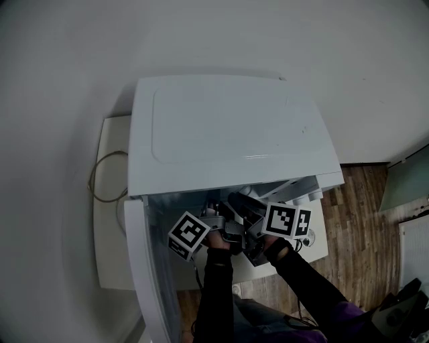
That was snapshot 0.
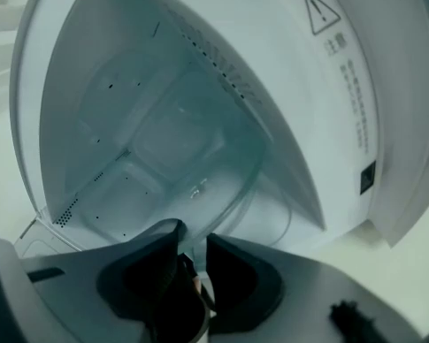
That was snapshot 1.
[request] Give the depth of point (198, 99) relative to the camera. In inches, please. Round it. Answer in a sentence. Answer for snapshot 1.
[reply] The depth at point (198, 99) is 10 in.
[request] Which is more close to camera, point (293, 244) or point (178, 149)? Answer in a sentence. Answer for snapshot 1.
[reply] Between point (293, 244) and point (178, 149), the lens is nearest to point (293, 244).
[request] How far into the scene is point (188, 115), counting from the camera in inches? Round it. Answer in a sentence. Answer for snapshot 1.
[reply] Point (188, 115) has a depth from the camera of 11 in.
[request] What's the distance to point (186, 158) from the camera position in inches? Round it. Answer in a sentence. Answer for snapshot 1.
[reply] The distance from the camera to point (186, 158) is 13 in.
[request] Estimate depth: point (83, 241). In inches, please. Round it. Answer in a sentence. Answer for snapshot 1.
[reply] The distance from the camera to point (83, 241) is 5 in.
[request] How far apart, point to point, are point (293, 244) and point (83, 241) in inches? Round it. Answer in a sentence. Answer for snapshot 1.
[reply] The 3D distance between point (293, 244) and point (83, 241) comes to 11 in.
